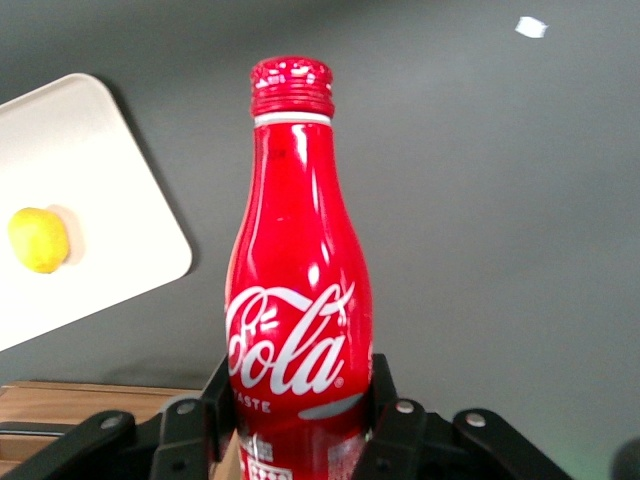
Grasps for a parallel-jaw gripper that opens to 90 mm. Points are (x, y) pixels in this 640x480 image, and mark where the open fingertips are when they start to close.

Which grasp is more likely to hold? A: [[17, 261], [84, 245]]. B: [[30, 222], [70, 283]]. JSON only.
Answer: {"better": "A", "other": "finger_hits_object"}

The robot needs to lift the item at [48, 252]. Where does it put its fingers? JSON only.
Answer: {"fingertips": [[28, 202], [69, 266]]}

